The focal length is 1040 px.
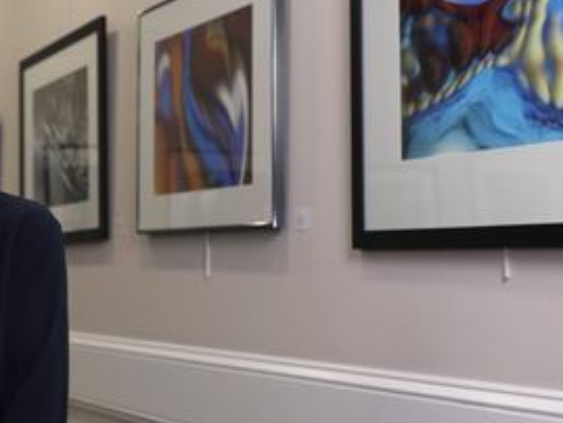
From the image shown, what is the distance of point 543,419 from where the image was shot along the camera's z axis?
5.90 feet

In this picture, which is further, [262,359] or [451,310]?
[262,359]

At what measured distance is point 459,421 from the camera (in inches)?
77.2

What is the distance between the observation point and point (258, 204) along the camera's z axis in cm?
256

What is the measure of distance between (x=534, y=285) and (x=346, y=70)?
2.32ft

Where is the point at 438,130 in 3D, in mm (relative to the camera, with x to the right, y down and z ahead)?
(301, -156, 2054)

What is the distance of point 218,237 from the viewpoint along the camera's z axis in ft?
9.16

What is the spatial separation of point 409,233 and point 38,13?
2444 millimetres

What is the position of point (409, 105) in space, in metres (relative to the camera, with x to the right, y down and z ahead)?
(0.25, -0.21, 2.13)

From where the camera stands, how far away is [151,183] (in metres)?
3.08

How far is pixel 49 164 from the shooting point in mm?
3843

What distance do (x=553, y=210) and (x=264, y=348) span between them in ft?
3.17

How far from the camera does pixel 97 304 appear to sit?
11.5 ft

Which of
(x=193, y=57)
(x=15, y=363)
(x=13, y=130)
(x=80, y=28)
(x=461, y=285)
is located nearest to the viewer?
(x=15, y=363)

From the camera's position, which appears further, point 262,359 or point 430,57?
point 262,359

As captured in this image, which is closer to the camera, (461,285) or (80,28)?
(461,285)

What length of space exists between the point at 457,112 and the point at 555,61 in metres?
0.25

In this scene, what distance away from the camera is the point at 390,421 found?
6.94 ft

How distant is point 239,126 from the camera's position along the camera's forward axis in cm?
264

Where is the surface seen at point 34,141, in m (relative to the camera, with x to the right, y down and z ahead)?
(-0.96, -0.27, 3.98)

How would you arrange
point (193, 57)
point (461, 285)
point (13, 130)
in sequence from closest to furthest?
point (461, 285) < point (193, 57) < point (13, 130)

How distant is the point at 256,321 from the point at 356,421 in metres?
0.49

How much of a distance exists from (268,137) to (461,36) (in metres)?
0.64
